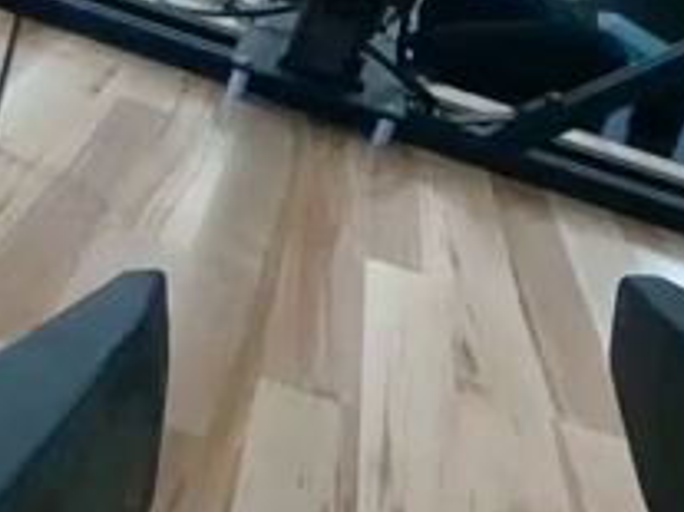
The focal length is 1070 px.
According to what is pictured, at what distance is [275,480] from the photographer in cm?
39.6

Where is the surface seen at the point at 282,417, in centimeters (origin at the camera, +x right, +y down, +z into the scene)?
(-2.4, 6.2, 42.8)

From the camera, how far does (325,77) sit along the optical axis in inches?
29.55

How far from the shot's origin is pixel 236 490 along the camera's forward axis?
38.3 centimetres

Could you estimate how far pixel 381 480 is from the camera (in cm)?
41.7

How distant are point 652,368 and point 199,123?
1.936 ft

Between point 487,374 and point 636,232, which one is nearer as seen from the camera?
point 487,374

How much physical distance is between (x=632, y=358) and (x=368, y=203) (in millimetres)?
544

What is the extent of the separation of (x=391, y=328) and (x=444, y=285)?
7.0 centimetres

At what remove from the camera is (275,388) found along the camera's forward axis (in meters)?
0.445

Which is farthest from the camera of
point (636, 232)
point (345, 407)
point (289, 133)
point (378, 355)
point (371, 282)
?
point (636, 232)

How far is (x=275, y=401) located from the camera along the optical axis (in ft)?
1.438

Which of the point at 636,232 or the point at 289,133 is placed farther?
the point at 636,232

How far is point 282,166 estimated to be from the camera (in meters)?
0.653

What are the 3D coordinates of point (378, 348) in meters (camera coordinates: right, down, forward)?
(0.016, 0.042, 0.502)

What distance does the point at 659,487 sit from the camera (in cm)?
9.9

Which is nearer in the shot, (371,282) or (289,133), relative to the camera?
(371,282)

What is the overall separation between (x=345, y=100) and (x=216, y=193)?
0.187m

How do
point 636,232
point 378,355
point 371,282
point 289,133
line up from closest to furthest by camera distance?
point 378,355
point 371,282
point 289,133
point 636,232

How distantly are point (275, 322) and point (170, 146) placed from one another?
0.177m

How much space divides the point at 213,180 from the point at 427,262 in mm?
128

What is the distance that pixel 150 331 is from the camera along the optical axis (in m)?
0.094

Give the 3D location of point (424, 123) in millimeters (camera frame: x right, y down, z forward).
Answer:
(59, -95, 762)
